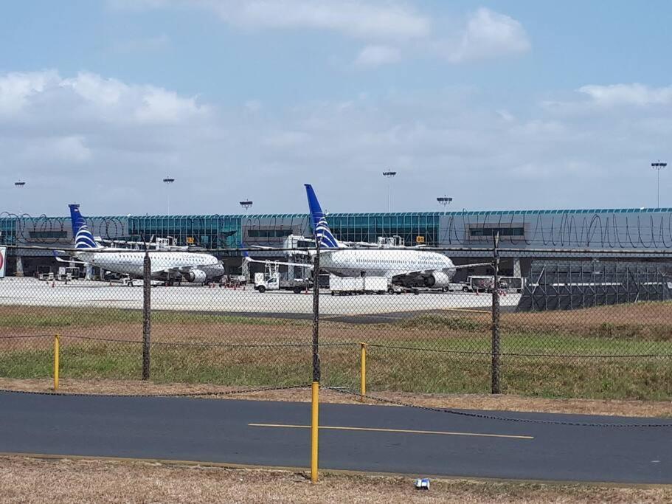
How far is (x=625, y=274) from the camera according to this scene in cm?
4656

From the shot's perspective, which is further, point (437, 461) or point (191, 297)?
point (191, 297)

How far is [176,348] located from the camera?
2122cm

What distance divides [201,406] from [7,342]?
1197 centimetres

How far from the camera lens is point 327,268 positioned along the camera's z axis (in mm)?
67625

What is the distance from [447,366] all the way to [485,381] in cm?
159

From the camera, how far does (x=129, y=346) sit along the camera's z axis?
22.4 m

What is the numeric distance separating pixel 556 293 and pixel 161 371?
26.8 m

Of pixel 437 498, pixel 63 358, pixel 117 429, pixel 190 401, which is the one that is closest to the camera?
pixel 437 498

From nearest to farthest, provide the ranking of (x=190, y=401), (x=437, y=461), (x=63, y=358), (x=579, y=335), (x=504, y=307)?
1. (x=437, y=461)
2. (x=190, y=401)
3. (x=63, y=358)
4. (x=579, y=335)
5. (x=504, y=307)

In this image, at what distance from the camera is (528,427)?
1209cm

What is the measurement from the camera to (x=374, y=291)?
68.1 metres

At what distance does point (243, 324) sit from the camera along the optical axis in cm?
3109

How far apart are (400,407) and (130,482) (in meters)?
5.79

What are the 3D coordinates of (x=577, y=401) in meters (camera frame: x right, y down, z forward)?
(3.72, 2.30, 14.70)

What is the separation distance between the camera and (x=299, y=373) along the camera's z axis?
1784 cm

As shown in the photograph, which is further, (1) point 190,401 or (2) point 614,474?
(1) point 190,401

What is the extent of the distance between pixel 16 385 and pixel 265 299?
119 ft

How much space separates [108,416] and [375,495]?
18.3ft

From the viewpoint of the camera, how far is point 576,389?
1614cm

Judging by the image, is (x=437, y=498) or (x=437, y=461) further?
(x=437, y=461)

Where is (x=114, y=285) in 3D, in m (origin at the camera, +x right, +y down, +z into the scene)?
(-18.35, 2.75, 79.06)

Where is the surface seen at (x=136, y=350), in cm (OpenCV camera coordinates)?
(-451, 223, 2150)
